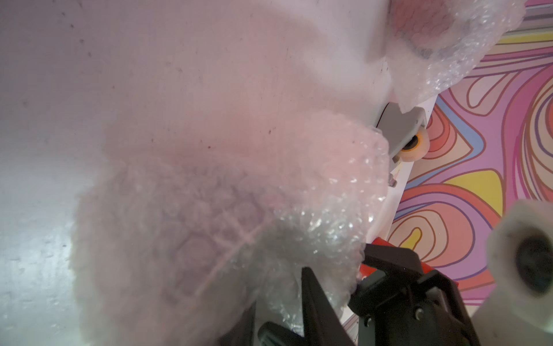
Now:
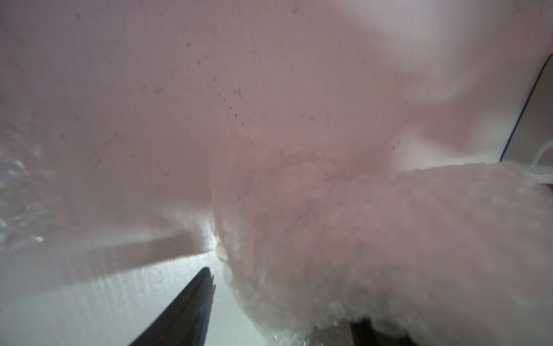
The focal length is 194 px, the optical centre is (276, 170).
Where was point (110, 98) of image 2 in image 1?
out of view
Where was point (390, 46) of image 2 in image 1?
[267, 37]
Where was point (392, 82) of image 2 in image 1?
[269, 70]
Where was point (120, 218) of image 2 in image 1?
out of view
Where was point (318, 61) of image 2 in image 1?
[190, 14]
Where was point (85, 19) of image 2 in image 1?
out of view
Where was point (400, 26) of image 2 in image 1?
[277, 24]
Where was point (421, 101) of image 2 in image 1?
[295, 99]
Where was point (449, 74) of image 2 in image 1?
[318, 85]
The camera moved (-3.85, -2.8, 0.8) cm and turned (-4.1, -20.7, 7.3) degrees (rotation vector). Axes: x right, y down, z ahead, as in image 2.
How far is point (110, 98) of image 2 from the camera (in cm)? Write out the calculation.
Match in image 1: out of view, so can't triangulate
Estimated depth ≈ 7.1 cm
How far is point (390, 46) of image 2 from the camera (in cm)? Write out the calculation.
Match in image 1: (267, 37)
Lens distortion: small, but non-square pixels can throw off triangulation
Estimated depth ≈ 11.4 cm
